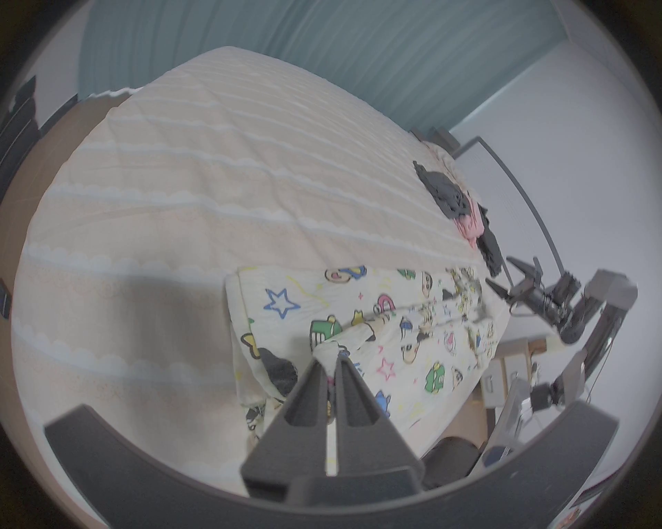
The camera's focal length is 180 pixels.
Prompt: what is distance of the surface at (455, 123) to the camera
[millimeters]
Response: 1308 millimeters

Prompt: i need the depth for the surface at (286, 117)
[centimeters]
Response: 30 centimeters

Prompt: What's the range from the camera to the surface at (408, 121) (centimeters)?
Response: 132 centimeters

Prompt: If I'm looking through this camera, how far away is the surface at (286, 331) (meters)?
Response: 0.12 meters

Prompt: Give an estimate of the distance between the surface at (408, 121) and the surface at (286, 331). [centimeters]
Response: 200 centimeters

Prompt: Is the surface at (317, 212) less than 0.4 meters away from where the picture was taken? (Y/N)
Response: Y

